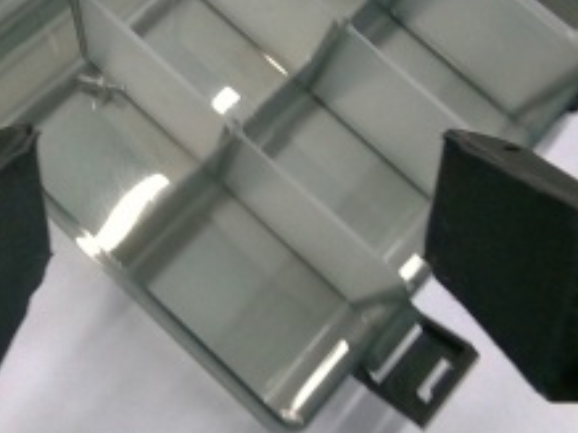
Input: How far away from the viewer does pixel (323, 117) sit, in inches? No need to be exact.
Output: ~8 inches.
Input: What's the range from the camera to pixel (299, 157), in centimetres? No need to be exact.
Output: ~20 centimetres.
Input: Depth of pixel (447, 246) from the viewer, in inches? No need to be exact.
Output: ~4 inches.
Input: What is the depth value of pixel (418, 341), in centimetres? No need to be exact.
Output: ~17 centimetres.
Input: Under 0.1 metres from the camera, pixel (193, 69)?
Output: Nope.
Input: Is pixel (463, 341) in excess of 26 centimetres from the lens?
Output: Nope.
